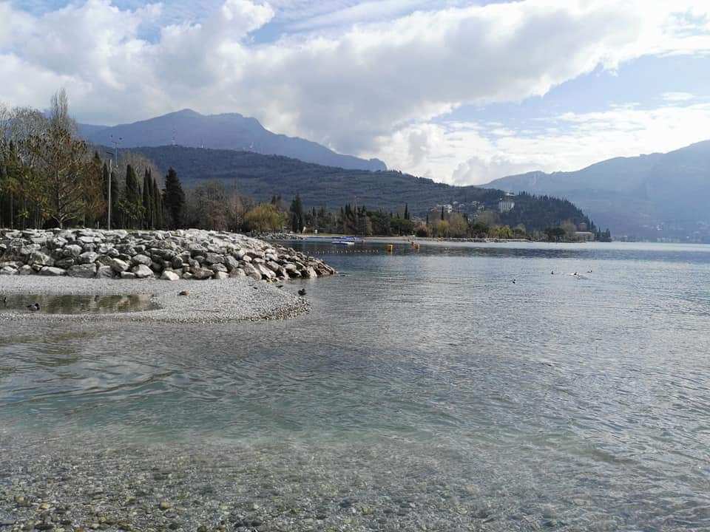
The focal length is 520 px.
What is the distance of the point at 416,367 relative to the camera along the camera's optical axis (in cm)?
1266

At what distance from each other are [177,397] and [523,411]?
21.3ft

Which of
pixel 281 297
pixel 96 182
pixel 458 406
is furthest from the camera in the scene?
pixel 96 182

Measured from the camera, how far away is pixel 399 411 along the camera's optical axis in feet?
30.9

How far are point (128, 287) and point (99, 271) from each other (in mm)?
4816

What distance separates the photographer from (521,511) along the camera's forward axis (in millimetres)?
6109

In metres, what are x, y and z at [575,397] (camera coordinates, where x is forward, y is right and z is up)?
(10.51, 4.45, -2.65)

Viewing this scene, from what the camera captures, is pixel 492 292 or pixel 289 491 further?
pixel 492 292

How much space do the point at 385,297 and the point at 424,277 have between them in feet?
47.8

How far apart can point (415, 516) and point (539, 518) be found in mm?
1441

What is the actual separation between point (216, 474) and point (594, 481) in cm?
501

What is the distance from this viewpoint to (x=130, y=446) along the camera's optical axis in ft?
24.8

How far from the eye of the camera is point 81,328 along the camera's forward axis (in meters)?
15.8

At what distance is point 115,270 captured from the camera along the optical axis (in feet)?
97.2

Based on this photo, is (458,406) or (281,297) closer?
(458,406)

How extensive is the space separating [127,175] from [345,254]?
118 feet

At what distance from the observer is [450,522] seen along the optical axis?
19.1 feet

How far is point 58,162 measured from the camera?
4722cm

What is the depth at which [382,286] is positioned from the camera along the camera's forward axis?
109 ft

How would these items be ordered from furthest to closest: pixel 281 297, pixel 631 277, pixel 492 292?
1. pixel 631 277
2. pixel 492 292
3. pixel 281 297

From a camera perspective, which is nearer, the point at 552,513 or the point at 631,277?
the point at 552,513

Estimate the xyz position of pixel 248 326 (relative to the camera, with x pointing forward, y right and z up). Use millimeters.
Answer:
(17016, -3500, -1998)

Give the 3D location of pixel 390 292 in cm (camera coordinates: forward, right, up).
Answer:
(2955, 204, -154)
